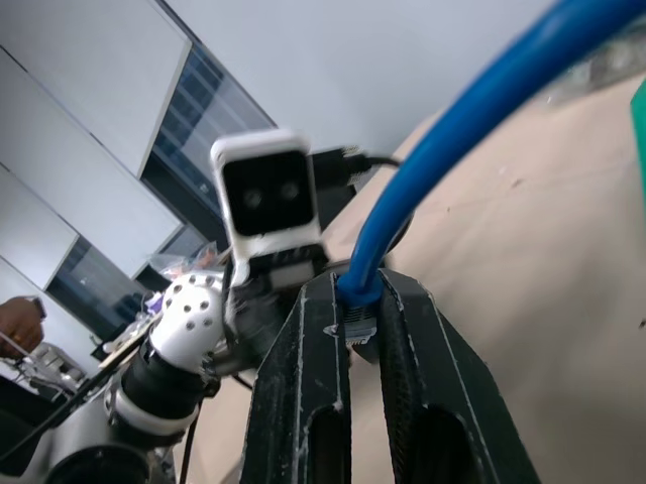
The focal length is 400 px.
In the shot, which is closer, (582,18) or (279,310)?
(582,18)

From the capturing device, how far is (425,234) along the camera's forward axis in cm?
41.5

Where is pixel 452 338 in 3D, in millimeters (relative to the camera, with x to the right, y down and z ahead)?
(23, 16, 68)

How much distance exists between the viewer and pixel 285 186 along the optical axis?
0.586 feet

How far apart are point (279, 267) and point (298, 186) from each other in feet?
0.129

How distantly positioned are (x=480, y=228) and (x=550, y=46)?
1.066 ft

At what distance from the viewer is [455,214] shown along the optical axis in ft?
1.314

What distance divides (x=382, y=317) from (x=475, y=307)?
0.209 metres

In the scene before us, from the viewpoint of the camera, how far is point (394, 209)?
0.210ft

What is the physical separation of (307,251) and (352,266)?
11.3 centimetres

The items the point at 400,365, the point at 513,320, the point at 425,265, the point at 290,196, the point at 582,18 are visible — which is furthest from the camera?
the point at 425,265

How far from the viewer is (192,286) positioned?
268mm

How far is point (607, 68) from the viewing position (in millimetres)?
372

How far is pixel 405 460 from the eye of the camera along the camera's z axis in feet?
0.203

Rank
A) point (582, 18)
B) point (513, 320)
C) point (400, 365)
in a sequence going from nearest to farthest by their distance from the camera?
point (582, 18)
point (400, 365)
point (513, 320)

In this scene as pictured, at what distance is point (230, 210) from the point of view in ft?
0.573

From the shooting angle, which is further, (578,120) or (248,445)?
(578,120)

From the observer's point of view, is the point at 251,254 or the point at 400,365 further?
the point at 251,254

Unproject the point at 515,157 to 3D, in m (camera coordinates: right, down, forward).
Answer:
(0.201, -0.086, 0.404)

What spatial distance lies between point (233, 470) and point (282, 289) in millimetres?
218

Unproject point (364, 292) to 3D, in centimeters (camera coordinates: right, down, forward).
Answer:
(1.0, 1.1, 8.3)

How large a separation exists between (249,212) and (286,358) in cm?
11.8

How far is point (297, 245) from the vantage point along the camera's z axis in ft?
0.620
